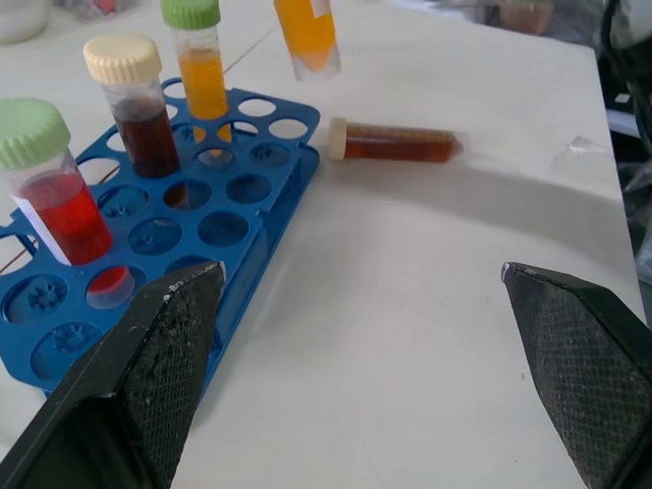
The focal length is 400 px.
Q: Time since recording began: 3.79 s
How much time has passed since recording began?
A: It has been 3.79 s since recording began.
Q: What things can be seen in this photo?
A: The photo shows a blue rack, several capped tubes of coloured liquid, a white table and two dark gripper fingers.
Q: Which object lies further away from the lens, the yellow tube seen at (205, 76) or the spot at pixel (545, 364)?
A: the yellow tube seen at (205, 76)
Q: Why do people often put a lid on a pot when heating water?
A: A lid traps heat and steam, so the water boils sooner.
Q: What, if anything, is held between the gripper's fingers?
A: Nothing
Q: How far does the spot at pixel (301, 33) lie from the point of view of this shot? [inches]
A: 8.9 inches
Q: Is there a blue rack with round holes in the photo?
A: Yes, a blue rack with round holes is on the left side.
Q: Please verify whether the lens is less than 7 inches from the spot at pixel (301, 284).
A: nope
